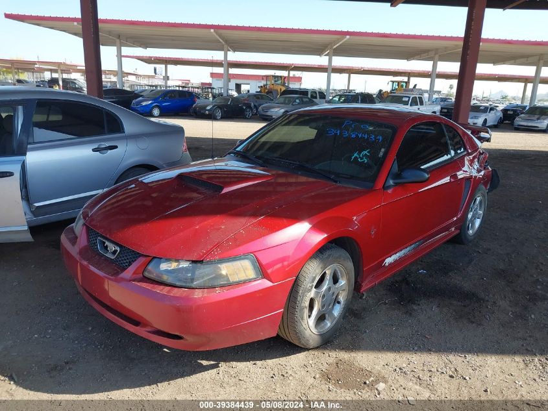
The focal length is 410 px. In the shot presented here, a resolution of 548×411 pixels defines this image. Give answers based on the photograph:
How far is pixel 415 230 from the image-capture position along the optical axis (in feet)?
11.4

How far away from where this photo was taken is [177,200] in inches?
109

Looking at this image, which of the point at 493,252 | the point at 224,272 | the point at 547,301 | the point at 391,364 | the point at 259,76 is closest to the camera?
the point at 224,272

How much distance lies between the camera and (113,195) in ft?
10.0

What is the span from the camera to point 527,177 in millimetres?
8809

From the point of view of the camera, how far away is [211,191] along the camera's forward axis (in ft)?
9.46

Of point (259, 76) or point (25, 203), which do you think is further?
point (259, 76)

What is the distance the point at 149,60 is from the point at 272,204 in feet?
148

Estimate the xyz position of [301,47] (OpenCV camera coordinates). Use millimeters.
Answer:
(2009, -11549, 30205)

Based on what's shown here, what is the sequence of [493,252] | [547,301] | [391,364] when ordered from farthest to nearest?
[493,252], [547,301], [391,364]

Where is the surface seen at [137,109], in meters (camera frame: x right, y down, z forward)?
(-7.08, -5.00, 21.56)

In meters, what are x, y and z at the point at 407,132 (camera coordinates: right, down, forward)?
(1.11, -0.60, 3.44)

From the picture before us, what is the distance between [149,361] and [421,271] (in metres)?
2.66

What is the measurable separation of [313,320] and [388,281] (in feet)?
4.53

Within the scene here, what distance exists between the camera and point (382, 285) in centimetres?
375

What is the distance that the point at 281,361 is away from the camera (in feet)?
8.79

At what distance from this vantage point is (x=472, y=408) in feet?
7.66

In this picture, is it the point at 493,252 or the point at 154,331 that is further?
the point at 493,252

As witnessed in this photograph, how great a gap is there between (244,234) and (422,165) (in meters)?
1.99

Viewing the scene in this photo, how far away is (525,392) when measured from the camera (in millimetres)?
2480

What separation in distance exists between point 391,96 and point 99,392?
20.9 m

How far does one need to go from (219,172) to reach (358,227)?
1.18m

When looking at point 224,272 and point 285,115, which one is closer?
point 224,272
